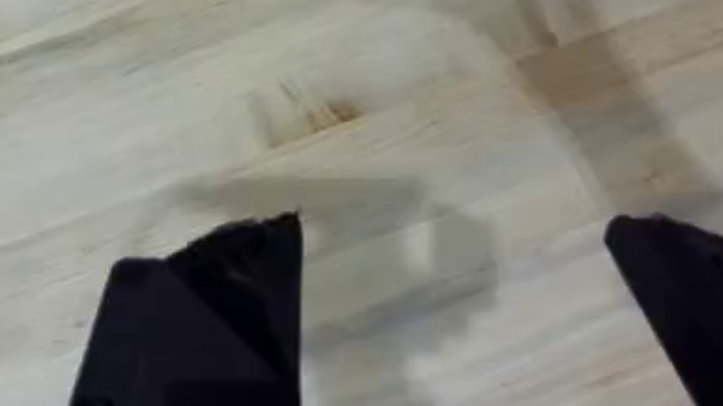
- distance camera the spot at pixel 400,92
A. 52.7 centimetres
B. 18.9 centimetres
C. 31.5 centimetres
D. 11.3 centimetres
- A.
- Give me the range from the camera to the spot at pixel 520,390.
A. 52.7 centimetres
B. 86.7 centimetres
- A.
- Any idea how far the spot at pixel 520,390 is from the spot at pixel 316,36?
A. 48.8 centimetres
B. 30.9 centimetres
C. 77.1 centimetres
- B.
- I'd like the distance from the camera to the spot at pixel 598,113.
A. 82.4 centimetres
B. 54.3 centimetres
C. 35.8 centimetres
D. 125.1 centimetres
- B.
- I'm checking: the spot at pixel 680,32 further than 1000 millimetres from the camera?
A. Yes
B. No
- B.
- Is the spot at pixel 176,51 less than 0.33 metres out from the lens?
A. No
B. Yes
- A.
